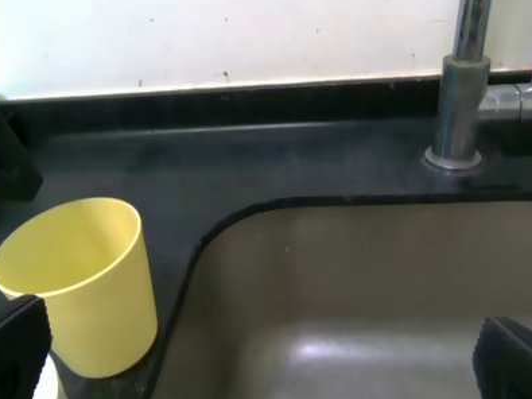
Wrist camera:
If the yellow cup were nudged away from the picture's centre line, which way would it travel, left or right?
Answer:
Left.
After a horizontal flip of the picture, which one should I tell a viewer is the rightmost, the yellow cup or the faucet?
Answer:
The yellow cup.
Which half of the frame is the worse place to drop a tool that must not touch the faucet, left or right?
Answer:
Right.
